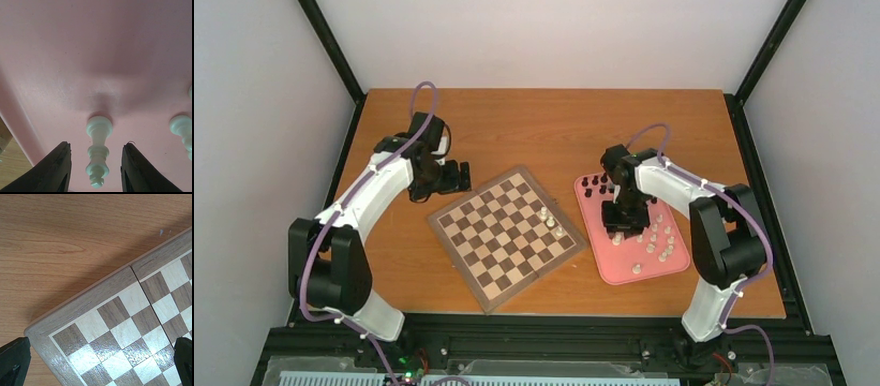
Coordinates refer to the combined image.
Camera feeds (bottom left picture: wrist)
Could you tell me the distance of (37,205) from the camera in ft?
0.598

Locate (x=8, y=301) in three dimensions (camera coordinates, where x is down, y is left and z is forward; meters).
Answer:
(0.014, 0.106, 0.193)

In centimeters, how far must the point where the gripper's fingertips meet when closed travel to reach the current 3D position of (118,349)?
10.6

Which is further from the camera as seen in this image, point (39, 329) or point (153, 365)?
point (153, 365)

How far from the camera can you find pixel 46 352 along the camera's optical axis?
7.12 inches

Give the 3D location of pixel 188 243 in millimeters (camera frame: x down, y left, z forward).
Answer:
(-57, -111, 184)

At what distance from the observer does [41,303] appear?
198 millimetres

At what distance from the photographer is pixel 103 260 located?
0.200 meters

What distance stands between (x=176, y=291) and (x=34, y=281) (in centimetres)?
17.6

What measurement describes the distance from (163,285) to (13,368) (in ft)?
0.559

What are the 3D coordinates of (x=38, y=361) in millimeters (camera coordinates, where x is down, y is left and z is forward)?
(95, 75, 207)

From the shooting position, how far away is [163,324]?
0.194 meters

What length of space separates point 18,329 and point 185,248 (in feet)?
0.748

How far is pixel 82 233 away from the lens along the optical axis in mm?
192

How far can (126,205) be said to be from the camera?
0.637 ft

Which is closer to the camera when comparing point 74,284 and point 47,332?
point 47,332

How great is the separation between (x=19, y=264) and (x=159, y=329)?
18.9 cm

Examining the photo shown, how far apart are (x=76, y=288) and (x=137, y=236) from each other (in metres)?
0.105

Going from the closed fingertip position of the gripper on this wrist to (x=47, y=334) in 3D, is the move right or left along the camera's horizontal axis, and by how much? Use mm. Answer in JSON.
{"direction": "left", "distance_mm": 58}

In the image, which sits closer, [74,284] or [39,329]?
[39,329]

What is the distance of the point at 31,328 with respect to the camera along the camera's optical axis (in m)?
0.175

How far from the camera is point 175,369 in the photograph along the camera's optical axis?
0.204m

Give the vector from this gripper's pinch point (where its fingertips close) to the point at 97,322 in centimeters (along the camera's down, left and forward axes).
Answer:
(0.3, 0.2, 8.8)

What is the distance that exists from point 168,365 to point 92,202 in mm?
230

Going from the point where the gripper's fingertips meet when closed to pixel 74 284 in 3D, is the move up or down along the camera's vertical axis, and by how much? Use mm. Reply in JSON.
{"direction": "up", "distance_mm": 42}
